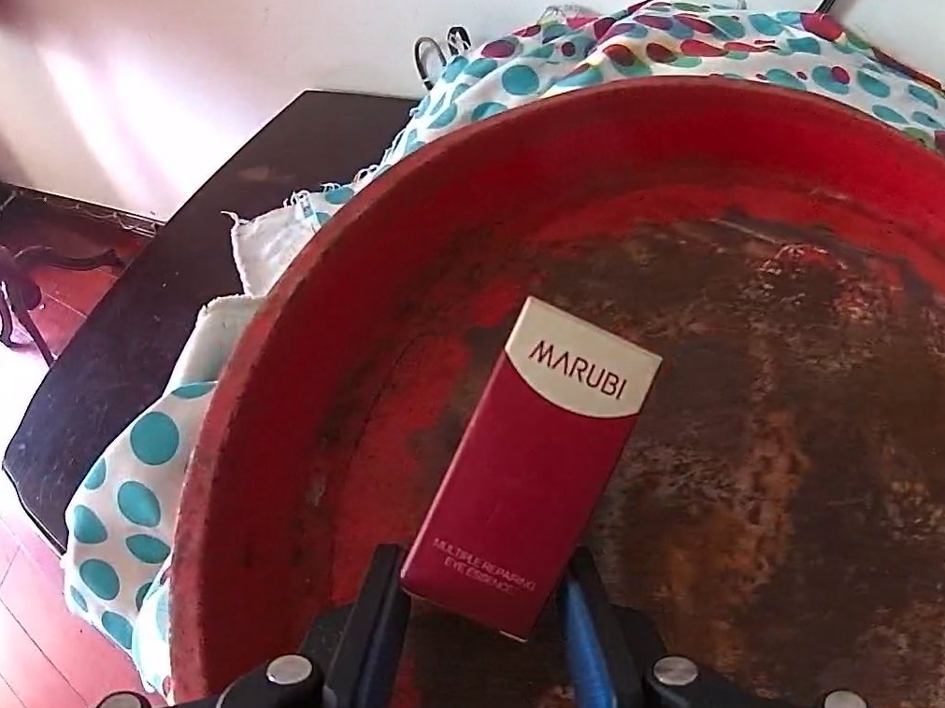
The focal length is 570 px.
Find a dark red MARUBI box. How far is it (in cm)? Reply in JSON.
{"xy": [534, 472], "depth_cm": 10.2}
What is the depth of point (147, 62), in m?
0.600
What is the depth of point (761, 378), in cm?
15.9
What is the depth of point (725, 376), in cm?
16.1
